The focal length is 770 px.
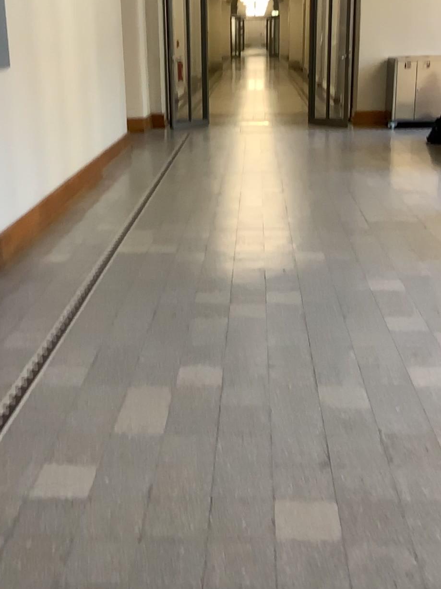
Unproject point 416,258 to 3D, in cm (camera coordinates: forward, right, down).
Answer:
(486, 124, -23)

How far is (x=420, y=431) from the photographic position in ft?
9.55

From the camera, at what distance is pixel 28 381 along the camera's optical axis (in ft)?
11.0

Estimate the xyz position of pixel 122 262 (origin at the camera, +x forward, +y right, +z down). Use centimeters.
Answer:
(492, -63, -21)

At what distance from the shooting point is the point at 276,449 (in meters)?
2.81

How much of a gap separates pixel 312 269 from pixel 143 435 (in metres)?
2.11

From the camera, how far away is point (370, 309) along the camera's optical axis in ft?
13.5

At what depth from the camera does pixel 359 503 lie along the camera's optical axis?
98.4 inches

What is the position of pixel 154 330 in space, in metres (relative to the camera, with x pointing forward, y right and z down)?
(3.90, -0.33, 0.18)

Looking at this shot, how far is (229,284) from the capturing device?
4541mm

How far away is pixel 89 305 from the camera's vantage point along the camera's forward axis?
4240 mm

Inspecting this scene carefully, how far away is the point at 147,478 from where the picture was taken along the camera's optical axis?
104 inches

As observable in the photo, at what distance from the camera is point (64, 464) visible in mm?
2738
